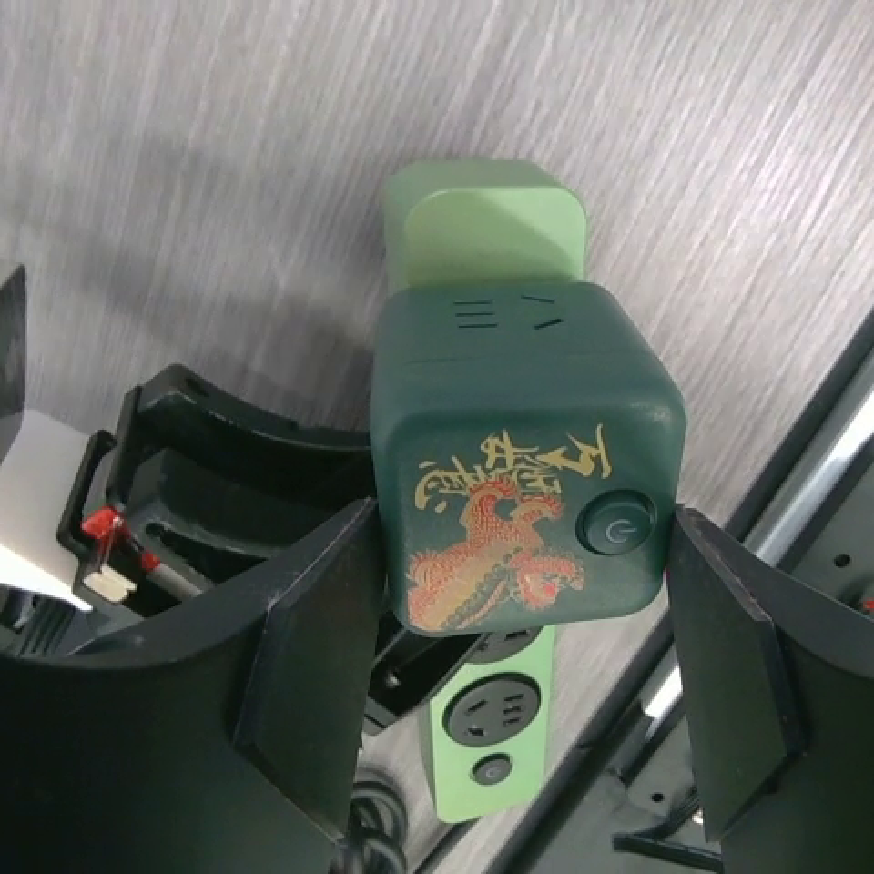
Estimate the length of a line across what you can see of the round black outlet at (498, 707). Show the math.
Physical size ≈ 3.5 cm
Opposite edges: (449, 732), (538, 688)
Size in the image = √((538 − 449)² + (732 − 688)²) = 99 px
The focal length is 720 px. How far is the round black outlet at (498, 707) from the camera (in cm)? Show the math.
Distance from the camera = focal length × physical size / size in the image = 720 × 3.5 / 99 = 25.5 cm
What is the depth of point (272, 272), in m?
0.236
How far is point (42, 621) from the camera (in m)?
0.176
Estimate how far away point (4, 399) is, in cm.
15.1
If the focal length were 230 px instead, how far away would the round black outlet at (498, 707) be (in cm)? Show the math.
Distance from the camera = focal length × physical size / size in the image = 230 × 3.5 / 99 = 8.1 cm
